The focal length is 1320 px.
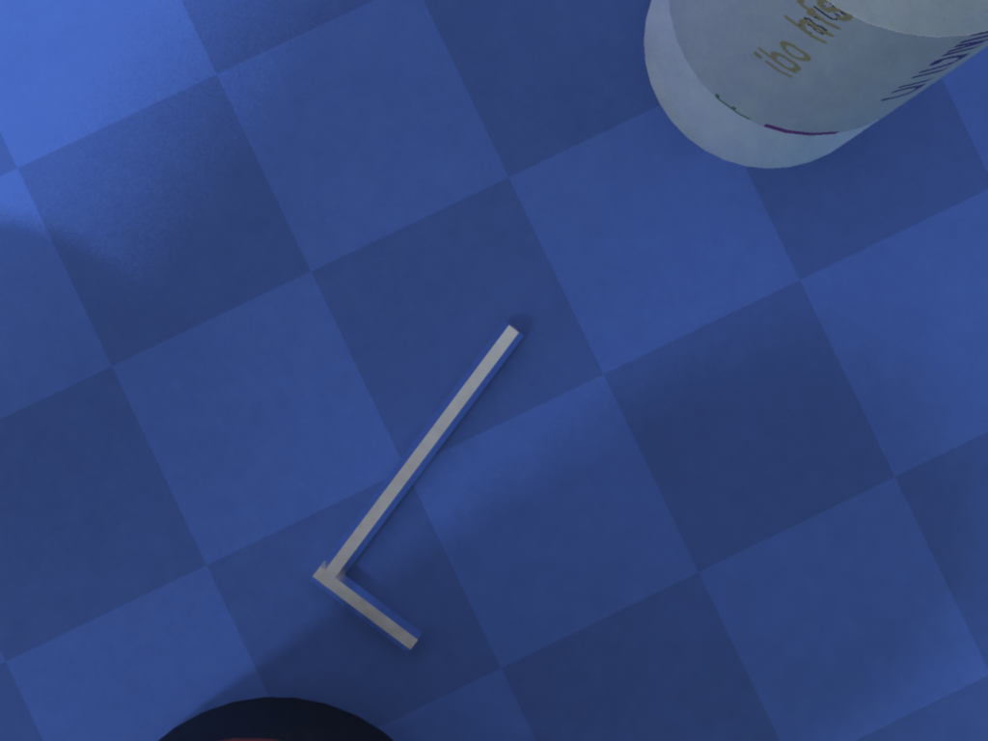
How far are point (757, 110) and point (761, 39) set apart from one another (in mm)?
36

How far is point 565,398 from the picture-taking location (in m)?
0.313

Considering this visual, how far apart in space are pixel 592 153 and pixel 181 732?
0.162 meters

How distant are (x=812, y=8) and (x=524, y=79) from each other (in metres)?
0.118

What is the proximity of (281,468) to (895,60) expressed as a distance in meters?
0.168

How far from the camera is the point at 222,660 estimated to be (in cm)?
31.1

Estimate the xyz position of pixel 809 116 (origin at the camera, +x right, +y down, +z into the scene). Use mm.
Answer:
(62, -50, 258)

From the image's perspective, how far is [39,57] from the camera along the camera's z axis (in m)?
0.313

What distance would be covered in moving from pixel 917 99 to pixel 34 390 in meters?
0.221

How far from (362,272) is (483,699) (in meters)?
0.105

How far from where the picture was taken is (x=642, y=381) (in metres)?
0.314

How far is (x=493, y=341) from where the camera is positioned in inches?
12.18

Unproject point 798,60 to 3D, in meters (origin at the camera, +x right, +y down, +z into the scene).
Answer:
(0.053, -0.054, 0.229)

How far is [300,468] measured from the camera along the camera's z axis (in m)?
0.312

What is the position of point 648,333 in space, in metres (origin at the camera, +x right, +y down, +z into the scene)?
(0.037, -0.009, 0.314)

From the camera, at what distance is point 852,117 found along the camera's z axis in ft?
0.848

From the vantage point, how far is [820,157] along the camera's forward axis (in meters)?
0.315

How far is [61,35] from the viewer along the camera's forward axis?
12.33 inches
